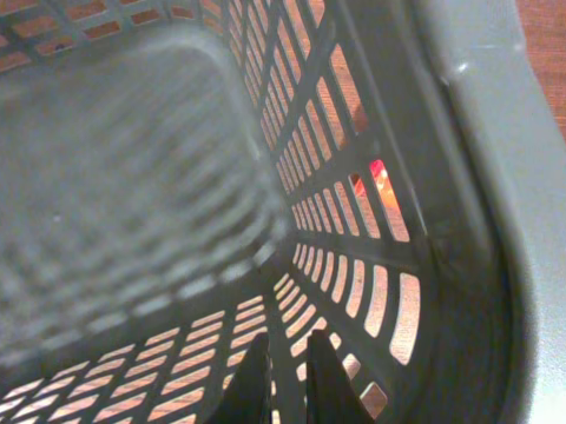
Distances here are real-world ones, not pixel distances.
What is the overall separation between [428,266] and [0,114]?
1.160ft

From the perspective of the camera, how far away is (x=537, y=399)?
6.7 cm

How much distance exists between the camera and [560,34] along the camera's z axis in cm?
35.9

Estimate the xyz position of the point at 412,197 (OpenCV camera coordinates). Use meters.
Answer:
(0.032, -0.004, 0.094)

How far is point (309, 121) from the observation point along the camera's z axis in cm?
16.8

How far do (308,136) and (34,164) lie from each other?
0.819 ft

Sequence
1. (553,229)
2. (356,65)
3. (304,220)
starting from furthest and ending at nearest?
(304,220)
(356,65)
(553,229)

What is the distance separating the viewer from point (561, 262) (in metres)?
0.07

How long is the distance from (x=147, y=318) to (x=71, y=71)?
8.30 inches

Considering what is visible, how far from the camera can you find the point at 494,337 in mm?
73

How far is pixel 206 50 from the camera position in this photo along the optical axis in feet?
1.04

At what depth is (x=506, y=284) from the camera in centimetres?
7.0

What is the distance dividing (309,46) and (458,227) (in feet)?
0.31

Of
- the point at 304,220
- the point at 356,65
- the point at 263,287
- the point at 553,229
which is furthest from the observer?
the point at 263,287

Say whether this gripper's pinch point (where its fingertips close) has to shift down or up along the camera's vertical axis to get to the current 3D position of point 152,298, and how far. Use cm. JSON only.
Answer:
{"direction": "down", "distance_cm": 3.6}

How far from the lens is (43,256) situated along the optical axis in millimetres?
313

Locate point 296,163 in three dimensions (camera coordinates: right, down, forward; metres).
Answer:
(0.008, -0.029, 0.226)

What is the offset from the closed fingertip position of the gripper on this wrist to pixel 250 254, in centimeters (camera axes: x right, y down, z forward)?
(-2.9, 0.1, 22.2)

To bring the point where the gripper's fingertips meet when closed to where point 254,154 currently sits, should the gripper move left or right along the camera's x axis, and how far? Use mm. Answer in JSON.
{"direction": "left", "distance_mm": 26}

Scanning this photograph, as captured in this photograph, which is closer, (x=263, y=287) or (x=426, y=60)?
(x=426, y=60)

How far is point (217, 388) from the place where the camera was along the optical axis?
6.91 inches

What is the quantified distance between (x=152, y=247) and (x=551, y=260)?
0.29 m

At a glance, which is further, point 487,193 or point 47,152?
point 47,152

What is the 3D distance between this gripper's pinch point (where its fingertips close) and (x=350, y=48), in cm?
8.0

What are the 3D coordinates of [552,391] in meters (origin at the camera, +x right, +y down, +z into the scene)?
(0.049, 0.032, 0.067)

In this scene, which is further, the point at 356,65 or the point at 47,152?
the point at 47,152

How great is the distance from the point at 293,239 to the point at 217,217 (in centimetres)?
6.5
